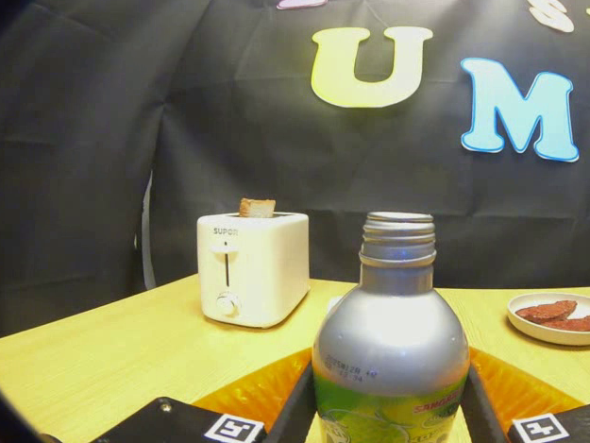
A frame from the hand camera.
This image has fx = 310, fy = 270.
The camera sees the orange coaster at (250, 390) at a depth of 10.6 cm.
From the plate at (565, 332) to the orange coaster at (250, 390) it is 34.4 cm.
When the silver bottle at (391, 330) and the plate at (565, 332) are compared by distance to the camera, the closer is the silver bottle.
